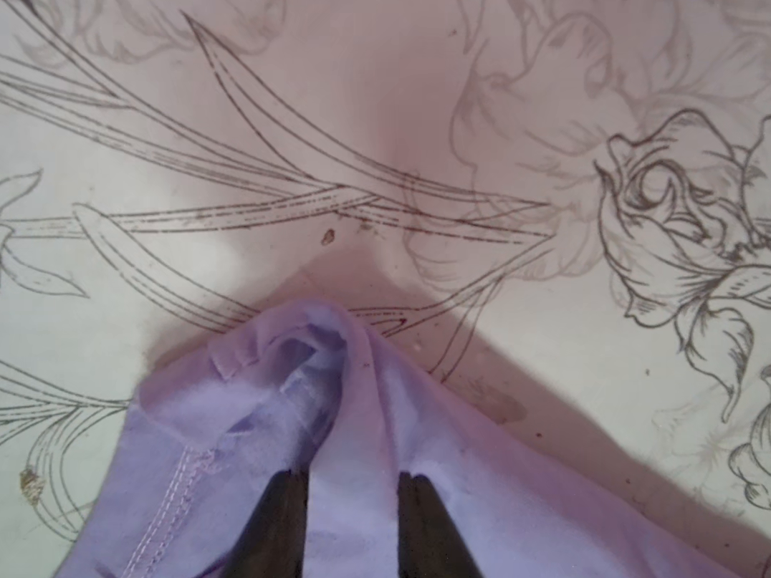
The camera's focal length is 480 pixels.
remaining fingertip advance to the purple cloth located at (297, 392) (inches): 1
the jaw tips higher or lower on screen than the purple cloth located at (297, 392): lower
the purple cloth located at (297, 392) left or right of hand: left
